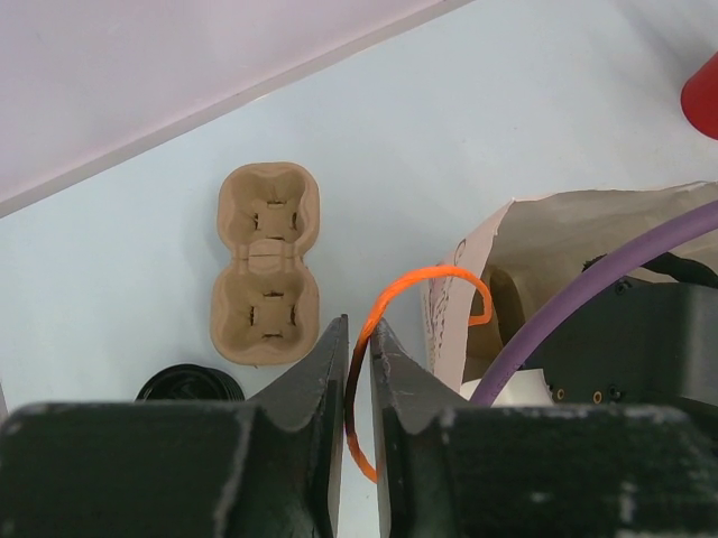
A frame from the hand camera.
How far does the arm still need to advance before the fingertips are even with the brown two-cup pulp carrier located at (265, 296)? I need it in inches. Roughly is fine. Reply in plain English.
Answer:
For the fingertips to be even with the brown two-cup pulp carrier located at (265, 296), the arm must advance 8 in.
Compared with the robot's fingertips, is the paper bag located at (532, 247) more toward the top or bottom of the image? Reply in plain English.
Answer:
The paper bag located at (532, 247) is nearer the top of the image than the robot's fingertips.
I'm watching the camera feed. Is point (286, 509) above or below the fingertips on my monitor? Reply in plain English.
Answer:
In the picture, point (286, 509) is below the fingertips.
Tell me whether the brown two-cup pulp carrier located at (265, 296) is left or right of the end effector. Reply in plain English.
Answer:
Relative to the gripper, the brown two-cup pulp carrier located at (265, 296) is on the left.
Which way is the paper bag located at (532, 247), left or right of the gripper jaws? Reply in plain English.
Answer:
To grasp the paper bag located at (532, 247), the jaws have to slide right.
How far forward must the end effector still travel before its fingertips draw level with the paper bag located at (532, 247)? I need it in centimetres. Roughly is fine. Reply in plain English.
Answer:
The paper bag located at (532, 247) lies ahead of the gripper tips, along the gripper axis, by 14 cm.
